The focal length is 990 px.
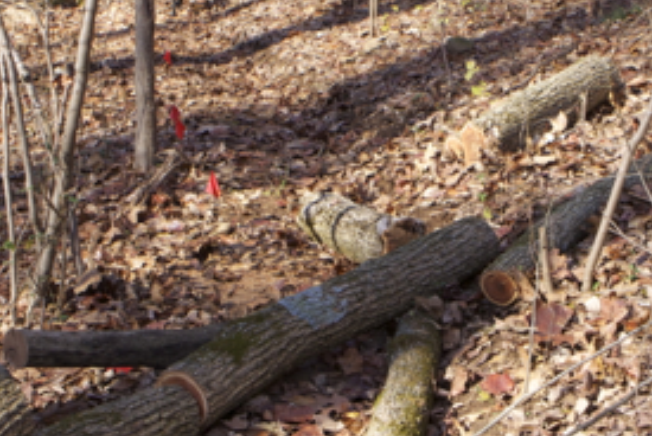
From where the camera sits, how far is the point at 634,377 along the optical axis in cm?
391

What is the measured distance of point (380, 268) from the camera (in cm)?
491

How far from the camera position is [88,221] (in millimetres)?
6568

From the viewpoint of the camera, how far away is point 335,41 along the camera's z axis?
10.2 metres

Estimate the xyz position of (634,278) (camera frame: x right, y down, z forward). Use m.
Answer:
(1.46, 0.29, 4.59)

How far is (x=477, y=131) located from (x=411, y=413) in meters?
2.86

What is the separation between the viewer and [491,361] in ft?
14.5

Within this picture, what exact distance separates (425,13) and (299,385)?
641 cm

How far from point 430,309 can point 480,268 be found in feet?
1.47

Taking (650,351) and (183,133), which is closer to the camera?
(650,351)

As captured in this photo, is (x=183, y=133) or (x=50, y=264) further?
(x=183, y=133)

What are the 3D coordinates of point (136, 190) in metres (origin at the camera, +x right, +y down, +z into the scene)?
(-1.22, -0.19, 6.77)

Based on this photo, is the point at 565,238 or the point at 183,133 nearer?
the point at 565,238

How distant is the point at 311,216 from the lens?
5.95 m

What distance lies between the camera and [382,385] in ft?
15.0

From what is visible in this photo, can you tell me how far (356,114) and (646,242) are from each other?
3696mm

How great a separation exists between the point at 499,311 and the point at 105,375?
72.4 inches

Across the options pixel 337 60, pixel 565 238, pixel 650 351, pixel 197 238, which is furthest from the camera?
pixel 337 60

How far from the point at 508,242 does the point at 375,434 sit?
178cm

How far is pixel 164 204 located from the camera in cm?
670

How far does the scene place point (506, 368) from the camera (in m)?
4.34

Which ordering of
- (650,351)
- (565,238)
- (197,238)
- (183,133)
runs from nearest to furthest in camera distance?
(650,351) < (565,238) < (197,238) < (183,133)

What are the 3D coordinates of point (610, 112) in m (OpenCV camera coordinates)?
(2.01, -0.74, 6.82)
